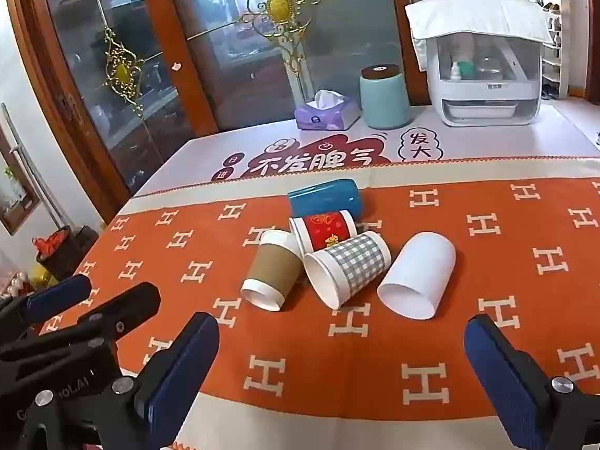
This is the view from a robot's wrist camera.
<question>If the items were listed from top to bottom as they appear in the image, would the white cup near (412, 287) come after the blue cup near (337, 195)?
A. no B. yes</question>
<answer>B. yes</answer>
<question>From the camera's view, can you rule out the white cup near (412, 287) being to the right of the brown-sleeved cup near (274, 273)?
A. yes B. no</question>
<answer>B. no</answer>
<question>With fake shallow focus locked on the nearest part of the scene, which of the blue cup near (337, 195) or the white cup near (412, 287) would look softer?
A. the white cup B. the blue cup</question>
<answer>B. the blue cup</answer>
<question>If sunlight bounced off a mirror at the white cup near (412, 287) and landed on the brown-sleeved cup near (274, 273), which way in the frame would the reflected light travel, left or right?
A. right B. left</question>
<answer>B. left</answer>
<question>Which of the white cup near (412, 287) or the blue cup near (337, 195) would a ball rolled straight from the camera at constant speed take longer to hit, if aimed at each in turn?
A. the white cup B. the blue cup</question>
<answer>B. the blue cup</answer>
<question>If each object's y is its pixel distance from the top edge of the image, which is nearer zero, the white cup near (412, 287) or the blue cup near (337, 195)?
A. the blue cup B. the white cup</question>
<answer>A. the blue cup</answer>
